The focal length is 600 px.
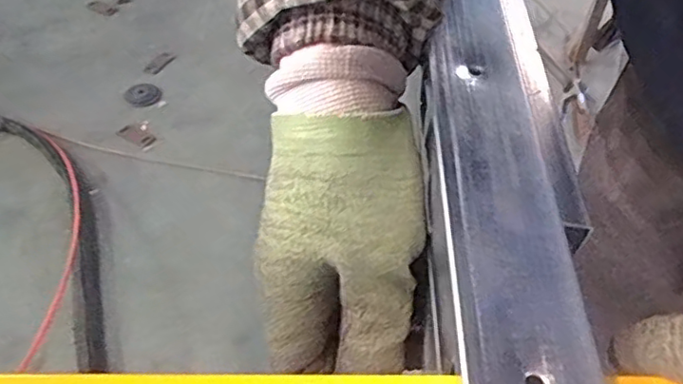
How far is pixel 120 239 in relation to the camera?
1.254 meters

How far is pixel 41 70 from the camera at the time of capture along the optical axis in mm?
1618

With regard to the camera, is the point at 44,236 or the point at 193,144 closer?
the point at 44,236

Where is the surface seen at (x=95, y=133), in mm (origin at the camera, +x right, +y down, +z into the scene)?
(-578, -136, 1467)

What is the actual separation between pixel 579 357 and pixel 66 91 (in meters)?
1.609

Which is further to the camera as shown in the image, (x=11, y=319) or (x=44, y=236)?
(x=44, y=236)

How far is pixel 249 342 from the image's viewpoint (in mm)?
1092

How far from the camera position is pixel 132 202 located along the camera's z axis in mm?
1325

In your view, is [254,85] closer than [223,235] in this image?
No

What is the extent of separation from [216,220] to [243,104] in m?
0.339

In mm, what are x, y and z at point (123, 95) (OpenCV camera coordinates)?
(-539, -238, 1540)

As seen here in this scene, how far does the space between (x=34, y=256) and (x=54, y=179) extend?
0.620 ft

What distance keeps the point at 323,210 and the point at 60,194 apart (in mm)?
1250

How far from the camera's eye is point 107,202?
4.323ft

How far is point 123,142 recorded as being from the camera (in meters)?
1.455

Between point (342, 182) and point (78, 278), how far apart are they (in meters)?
1.074

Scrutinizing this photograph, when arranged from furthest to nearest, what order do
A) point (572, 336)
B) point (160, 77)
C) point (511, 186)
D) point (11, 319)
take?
point (160, 77), point (11, 319), point (511, 186), point (572, 336)

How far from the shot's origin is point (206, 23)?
5.608ft

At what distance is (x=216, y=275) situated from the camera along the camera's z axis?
122.4 cm

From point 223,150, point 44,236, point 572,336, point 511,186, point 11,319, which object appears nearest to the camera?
point 572,336

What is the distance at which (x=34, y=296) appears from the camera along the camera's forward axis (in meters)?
1.191

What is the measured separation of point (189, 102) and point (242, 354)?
28.09 inches

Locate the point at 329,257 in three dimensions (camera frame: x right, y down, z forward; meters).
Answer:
(-0.004, 0.025, 0.226)
